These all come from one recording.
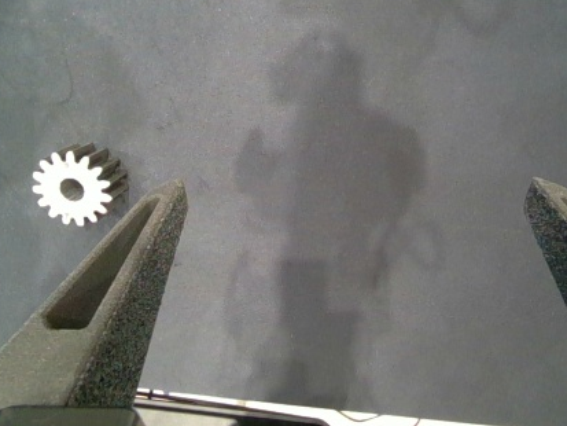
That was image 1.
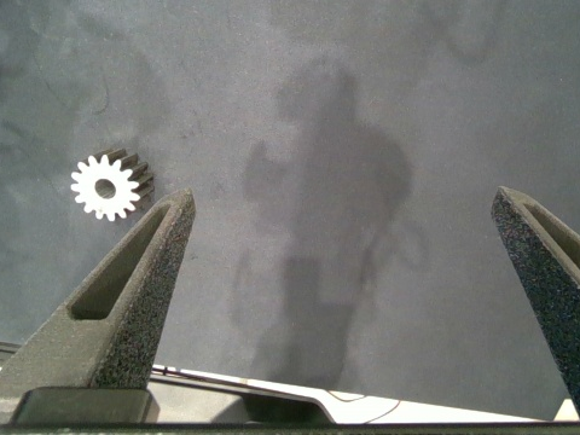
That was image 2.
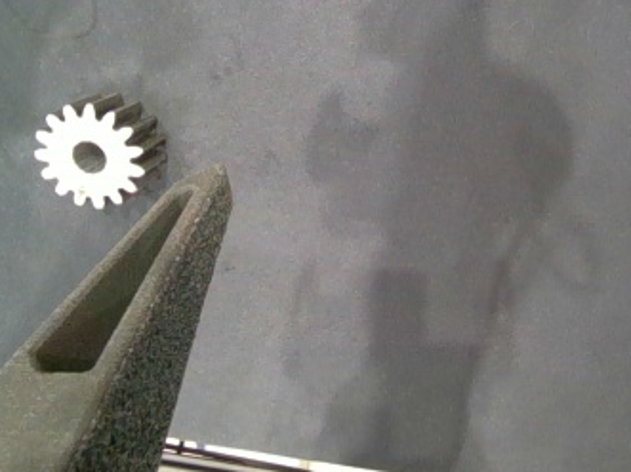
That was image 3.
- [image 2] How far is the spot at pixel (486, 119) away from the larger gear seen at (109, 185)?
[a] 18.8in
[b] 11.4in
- [b]
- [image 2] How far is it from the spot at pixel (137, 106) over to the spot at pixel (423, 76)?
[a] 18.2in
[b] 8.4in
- [b]
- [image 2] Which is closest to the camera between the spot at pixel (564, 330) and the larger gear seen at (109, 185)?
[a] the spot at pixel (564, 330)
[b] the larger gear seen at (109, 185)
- [a]
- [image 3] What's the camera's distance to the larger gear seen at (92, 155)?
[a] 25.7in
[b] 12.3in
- [b]
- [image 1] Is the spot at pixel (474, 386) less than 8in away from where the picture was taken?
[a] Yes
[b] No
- [b]
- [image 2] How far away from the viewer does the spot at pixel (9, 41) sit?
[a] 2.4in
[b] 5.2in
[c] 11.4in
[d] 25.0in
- [c]
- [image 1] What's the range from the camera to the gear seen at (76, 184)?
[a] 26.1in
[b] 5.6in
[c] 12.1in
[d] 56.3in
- [c]
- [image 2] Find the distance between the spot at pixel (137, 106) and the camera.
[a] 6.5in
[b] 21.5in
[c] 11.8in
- [c]
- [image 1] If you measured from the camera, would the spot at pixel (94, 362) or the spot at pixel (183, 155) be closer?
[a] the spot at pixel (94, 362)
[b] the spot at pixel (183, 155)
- [a]
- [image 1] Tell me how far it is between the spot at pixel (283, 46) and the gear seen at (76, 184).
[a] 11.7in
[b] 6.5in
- [b]
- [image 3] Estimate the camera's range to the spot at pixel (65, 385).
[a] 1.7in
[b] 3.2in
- [b]
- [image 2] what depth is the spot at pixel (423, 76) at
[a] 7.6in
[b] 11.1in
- [b]
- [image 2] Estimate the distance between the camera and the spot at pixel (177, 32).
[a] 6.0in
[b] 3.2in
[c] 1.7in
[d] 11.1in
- [d]
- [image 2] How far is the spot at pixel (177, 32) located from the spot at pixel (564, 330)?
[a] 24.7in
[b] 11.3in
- [b]
